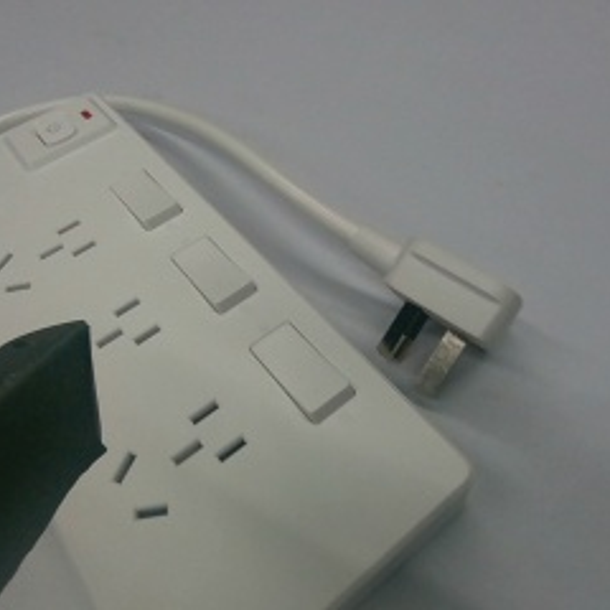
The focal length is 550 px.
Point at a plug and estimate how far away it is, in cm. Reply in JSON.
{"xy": [451, 293], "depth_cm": 14.7}
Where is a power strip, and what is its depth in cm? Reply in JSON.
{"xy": [275, 476], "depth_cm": 13.1}
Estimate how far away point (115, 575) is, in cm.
12.1
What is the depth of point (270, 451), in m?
0.135
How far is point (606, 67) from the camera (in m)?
0.254
